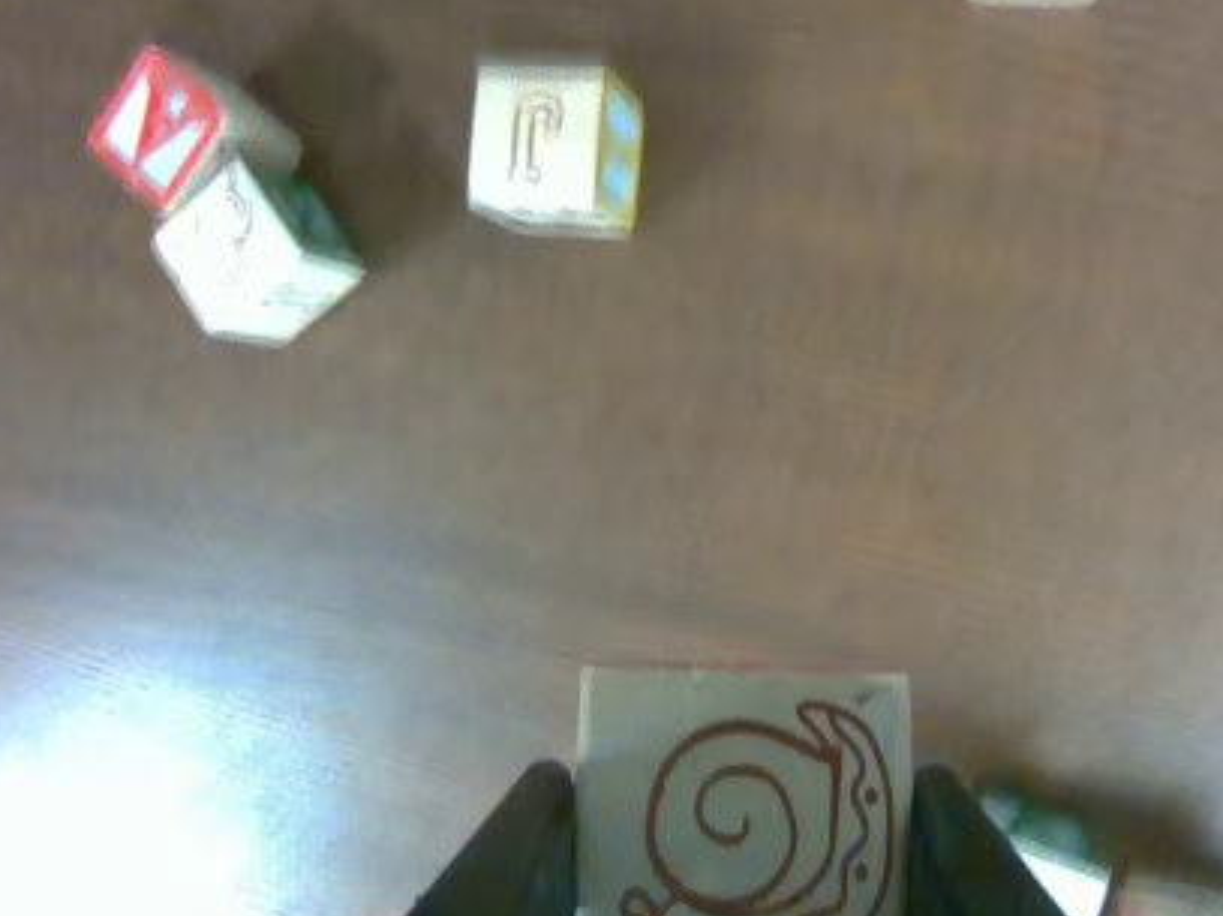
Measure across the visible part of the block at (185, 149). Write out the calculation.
Actual span ≈ 3.8 cm
Endpoints: (145, 199), (236, 88)
Apparent span = sqrt((236 - 145)^2 + (199 - 88)^2) = 144 px
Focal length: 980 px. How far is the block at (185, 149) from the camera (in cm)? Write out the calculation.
Depth = focal length * actual span / apparent span = 980 * 3.8 / 144 = 25.9 cm
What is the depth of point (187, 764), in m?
0.271
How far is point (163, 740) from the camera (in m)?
0.273
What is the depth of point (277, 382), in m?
0.273
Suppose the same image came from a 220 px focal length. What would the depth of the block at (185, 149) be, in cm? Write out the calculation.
Depth = focal length * actual span / apparent span = 220 * 3.8 / 144 = 5.8 cm
